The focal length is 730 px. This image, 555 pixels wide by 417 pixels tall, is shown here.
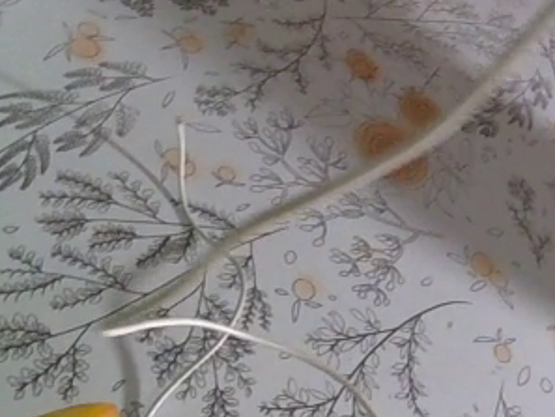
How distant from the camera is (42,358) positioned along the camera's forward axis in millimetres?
217

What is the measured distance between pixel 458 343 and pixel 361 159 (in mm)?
91

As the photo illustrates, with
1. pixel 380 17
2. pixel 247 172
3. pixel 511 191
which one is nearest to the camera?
pixel 247 172

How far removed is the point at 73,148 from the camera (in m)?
0.263

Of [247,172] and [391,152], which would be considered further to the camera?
[391,152]

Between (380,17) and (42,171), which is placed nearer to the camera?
(42,171)

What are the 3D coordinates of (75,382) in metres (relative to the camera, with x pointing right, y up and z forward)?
(-0.058, -0.050, 0.217)

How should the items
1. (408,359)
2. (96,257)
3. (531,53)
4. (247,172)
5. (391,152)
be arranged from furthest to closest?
(531,53) > (391,152) > (247,172) > (408,359) > (96,257)

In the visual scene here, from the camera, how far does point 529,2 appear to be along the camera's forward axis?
1.620 feet

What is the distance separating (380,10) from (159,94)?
0.164 meters

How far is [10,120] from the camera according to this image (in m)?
0.259

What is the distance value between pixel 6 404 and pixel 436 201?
0.655ft

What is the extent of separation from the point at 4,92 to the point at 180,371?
0.388 ft

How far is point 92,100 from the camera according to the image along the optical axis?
0.916ft

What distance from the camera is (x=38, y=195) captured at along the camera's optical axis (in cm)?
24.7

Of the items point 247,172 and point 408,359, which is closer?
point 408,359

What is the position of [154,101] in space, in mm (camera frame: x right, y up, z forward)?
(-49, 43, 291)

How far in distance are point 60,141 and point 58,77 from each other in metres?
0.031

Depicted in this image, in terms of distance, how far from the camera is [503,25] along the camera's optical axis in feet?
1.503

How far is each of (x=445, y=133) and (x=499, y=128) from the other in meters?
0.044

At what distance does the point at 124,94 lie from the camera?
287 millimetres

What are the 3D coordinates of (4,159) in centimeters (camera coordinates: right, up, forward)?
(-9.1, 1.7, 24.9)

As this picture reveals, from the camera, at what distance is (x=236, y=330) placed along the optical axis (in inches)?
9.79
